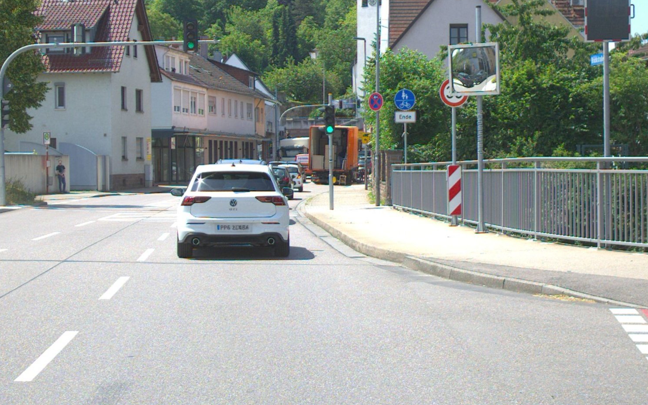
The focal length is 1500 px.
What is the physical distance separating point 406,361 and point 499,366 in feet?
2.46

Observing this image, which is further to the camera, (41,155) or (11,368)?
(41,155)

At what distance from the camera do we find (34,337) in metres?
13.2

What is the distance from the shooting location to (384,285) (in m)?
17.7

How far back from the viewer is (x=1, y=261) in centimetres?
2201

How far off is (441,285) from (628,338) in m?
4.75

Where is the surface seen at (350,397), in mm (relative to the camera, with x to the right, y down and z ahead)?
(173, 1277, 9886)

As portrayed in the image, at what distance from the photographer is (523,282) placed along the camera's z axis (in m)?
17.1

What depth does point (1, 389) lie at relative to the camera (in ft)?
33.4

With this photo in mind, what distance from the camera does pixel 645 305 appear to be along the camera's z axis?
15.4 meters

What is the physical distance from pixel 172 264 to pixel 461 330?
8.82 metres

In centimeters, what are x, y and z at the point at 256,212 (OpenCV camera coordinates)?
(-101, 15, 2235)

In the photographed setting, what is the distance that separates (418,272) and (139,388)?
33.1ft

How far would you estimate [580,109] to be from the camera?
157ft

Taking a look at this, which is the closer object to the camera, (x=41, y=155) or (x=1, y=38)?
(x=1, y=38)

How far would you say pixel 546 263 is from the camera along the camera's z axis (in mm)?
19167

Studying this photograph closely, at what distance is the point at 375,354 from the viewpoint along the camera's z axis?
468 inches

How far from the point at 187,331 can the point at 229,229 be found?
341 inches

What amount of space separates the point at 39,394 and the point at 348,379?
219 cm

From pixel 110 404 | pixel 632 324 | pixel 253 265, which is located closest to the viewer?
pixel 110 404

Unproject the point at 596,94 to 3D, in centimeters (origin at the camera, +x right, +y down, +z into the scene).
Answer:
(839, -329, 4616)

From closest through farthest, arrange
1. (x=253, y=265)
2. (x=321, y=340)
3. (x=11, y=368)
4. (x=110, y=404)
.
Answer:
(x=110, y=404) → (x=11, y=368) → (x=321, y=340) → (x=253, y=265)

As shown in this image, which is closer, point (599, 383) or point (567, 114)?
point (599, 383)
